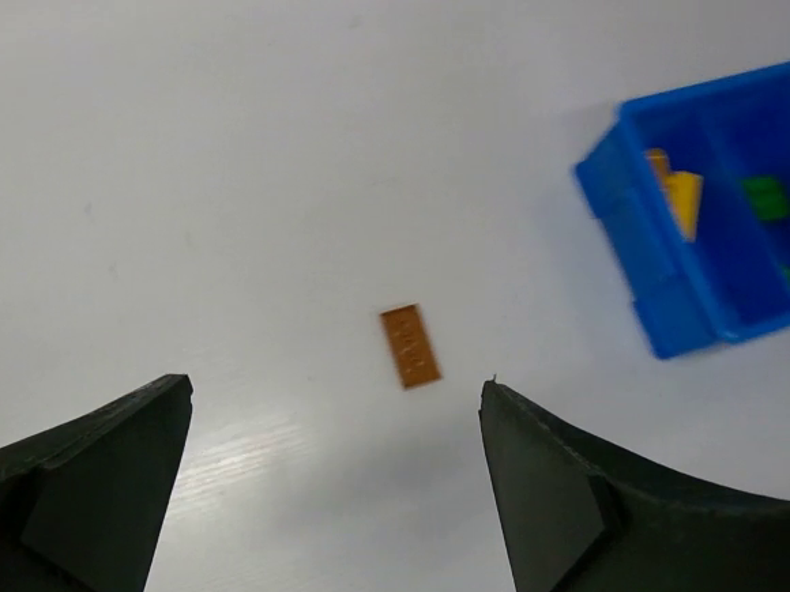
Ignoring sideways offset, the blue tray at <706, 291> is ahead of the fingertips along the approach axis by 177 mm.
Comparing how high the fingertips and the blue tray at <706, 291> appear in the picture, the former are lower.
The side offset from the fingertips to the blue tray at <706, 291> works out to 251 mm to the right.
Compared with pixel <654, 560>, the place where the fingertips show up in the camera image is higher.
